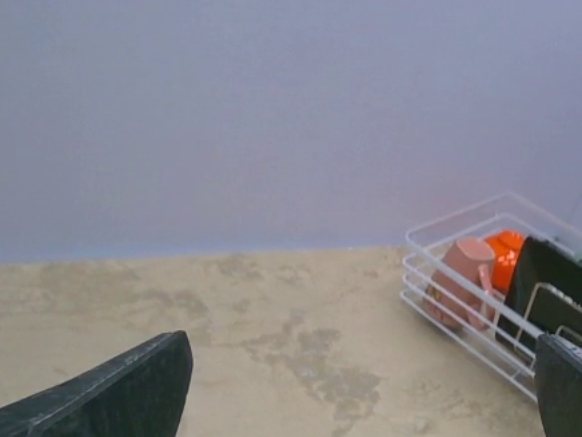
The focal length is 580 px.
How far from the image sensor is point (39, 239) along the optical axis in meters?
0.767

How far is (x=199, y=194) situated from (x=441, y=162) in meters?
0.370

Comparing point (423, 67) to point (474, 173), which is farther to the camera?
point (474, 173)

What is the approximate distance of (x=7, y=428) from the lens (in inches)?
3.64

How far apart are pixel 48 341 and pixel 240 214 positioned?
0.292 meters

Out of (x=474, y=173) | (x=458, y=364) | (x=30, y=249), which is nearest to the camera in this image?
(x=458, y=364)

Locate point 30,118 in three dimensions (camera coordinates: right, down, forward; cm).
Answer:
(-27.9, -10.8, 68.8)

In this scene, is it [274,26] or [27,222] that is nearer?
[274,26]

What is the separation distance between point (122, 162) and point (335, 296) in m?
0.321

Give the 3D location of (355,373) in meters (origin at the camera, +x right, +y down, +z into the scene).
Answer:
(0.078, 0.186, 0.680)

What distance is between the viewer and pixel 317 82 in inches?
29.83

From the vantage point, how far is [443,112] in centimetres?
83.9

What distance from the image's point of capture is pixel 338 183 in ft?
2.804

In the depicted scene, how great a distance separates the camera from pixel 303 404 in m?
0.629

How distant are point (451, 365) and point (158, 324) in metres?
0.366

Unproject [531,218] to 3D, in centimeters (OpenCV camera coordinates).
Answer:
(45.2, -0.1, 102.6)

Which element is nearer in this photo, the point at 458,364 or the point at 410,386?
the point at 410,386

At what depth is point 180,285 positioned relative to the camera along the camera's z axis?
0.767 meters

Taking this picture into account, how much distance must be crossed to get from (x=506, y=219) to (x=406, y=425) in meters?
0.522

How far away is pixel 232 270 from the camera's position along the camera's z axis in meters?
0.810

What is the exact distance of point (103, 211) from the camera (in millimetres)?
772

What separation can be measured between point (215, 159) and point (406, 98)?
276mm

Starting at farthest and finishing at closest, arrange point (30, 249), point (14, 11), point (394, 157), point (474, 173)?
1. point (474, 173)
2. point (394, 157)
3. point (30, 249)
4. point (14, 11)
